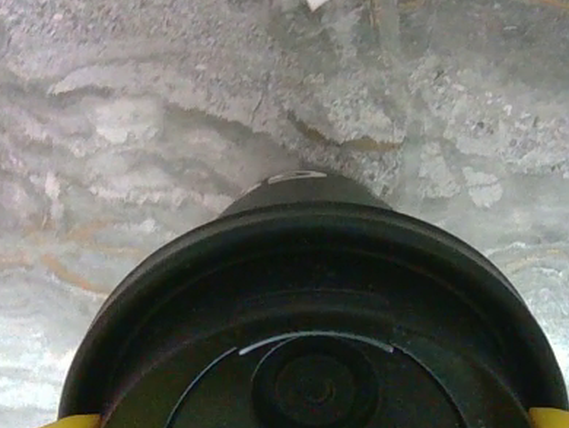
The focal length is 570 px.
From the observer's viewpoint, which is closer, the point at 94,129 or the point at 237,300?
the point at 237,300

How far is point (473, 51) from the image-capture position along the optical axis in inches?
7.33

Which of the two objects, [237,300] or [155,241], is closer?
[237,300]

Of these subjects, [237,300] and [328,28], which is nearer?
[237,300]

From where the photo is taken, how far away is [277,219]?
0.272 feet

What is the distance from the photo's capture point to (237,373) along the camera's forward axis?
7.9cm

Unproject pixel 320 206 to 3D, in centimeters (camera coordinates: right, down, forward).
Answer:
(0.5, -0.1, 8.4)

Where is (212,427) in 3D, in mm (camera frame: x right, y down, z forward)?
(-10, 31, 81)

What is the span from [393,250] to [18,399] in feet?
0.659

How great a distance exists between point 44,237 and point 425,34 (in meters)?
0.151

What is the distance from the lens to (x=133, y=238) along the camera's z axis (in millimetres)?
208

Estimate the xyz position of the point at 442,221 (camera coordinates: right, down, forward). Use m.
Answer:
(0.057, 0.003, 0.202)

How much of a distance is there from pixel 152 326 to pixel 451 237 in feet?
0.159

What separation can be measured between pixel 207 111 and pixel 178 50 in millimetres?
22

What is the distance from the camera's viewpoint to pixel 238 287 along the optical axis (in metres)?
0.081

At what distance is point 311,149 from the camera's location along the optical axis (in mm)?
197

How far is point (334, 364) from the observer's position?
3.18 inches

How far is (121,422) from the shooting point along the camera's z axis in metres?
0.080

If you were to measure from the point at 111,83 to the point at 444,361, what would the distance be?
0.156 meters

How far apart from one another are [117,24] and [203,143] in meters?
0.047

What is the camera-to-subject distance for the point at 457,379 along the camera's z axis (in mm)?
77
